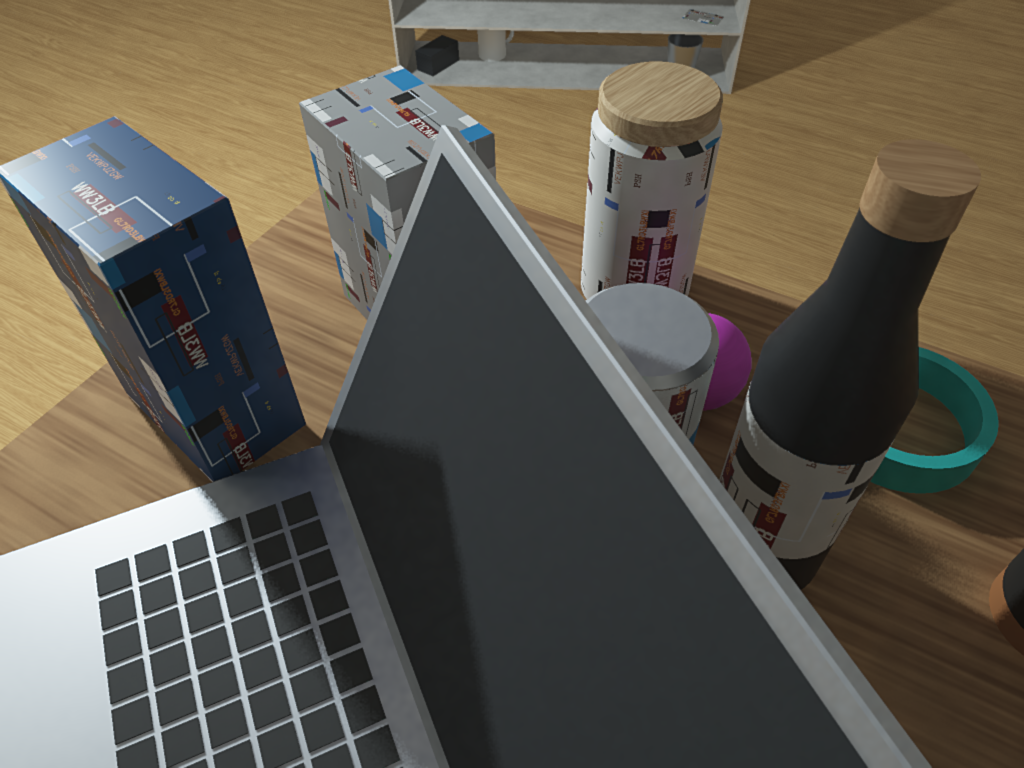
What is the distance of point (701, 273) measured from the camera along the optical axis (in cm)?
55.7

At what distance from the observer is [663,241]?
18.45 inches

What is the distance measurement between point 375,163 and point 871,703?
1.053 feet

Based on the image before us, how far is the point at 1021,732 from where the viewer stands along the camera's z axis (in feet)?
1.17

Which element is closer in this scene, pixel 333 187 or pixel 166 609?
pixel 166 609

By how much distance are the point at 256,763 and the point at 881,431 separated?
0.29 m

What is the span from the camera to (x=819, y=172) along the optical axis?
1729 millimetres

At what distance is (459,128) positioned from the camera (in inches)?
16.45

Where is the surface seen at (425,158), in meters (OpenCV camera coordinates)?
(-0.043, -0.113, 0.400)

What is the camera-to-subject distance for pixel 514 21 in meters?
1.89

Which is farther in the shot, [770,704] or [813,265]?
[813,265]

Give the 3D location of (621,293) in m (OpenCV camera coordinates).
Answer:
(0.051, -0.042, 0.367)

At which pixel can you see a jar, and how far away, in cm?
[649,175], 43.4 cm

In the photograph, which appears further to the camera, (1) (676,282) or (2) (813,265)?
(2) (813,265)

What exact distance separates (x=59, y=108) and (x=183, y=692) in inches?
79.86

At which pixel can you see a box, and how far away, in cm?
(161, 290), 35.0 cm

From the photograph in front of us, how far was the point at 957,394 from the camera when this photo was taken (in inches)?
18.32

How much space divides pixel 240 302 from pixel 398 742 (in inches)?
8.50

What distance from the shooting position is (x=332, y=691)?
0.36 m
